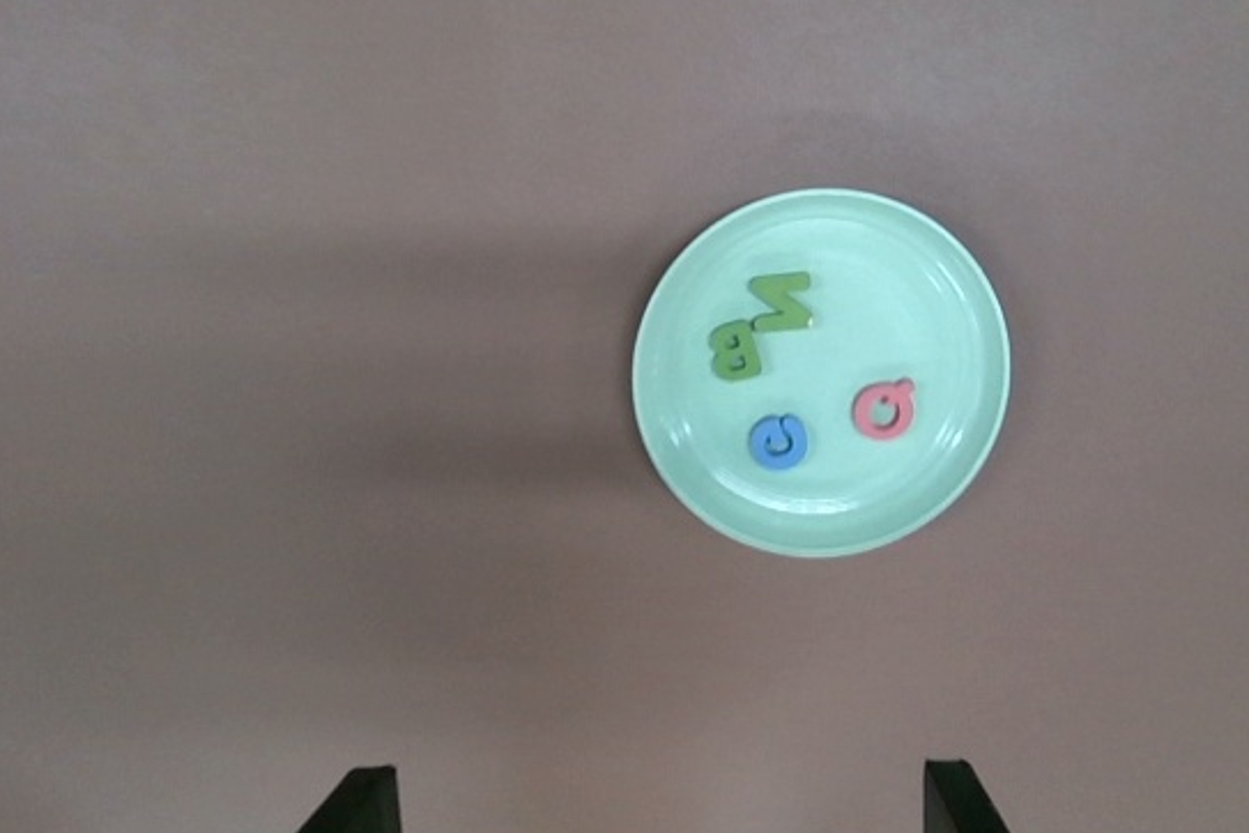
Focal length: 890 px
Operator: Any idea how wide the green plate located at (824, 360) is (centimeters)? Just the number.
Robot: 19.5
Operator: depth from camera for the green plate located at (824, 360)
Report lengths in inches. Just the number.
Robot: 18.9
